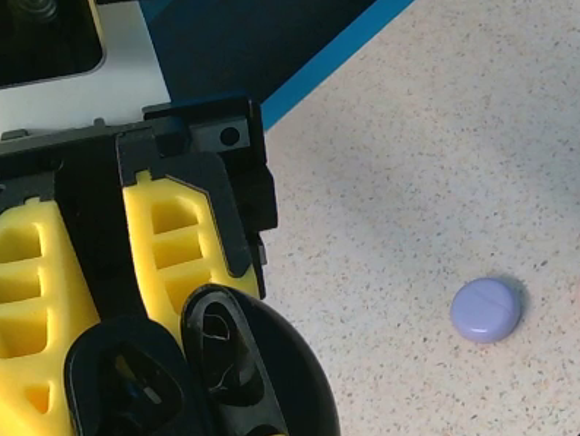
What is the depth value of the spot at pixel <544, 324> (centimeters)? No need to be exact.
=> 39 centimeters.
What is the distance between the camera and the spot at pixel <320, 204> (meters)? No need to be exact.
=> 0.59 meters.
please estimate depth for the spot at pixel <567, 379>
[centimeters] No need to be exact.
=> 36 centimeters.
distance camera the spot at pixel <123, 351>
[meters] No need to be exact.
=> 0.10 meters.
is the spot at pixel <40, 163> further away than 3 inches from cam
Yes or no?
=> Yes.
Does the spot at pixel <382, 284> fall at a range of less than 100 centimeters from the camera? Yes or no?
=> Yes.
